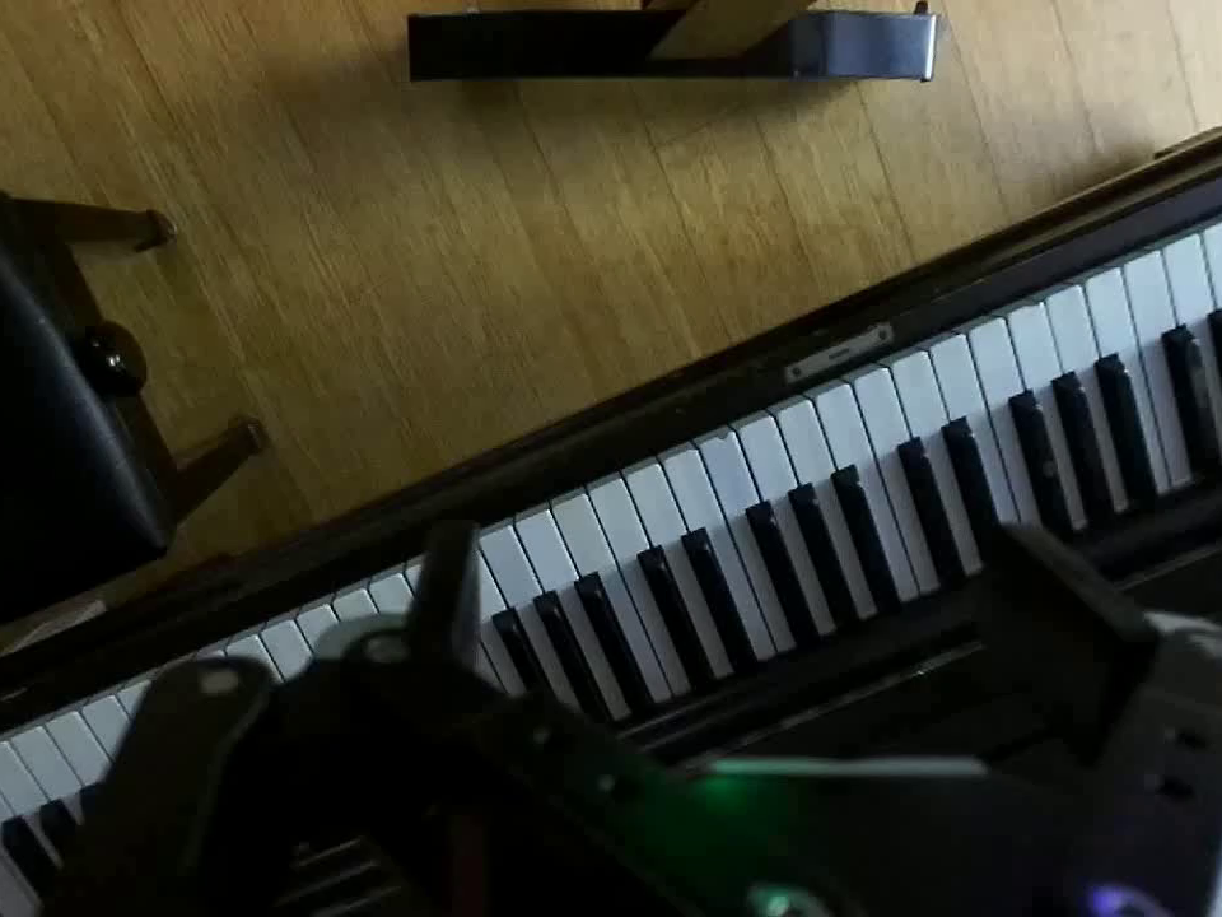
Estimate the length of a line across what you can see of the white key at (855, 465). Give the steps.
Actual size ≈ 13.8 cm
Edges: (829, 388), (902, 600)
Size in pixels = √((902 − 829)² + (600 − 388)²) = 224 px
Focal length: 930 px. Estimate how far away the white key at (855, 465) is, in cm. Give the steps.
Distance = focal length × actual size ÷ size in pixels = 930 × 13.8 ÷ 224 = 57.3 cm
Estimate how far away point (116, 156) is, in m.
1.216
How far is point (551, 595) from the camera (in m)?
0.555
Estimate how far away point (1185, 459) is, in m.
0.551
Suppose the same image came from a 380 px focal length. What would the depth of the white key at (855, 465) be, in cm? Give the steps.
Distance = focal length × actual size ÷ size in pixels = 380 × 13.8 ÷ 224 = 23.4 cm
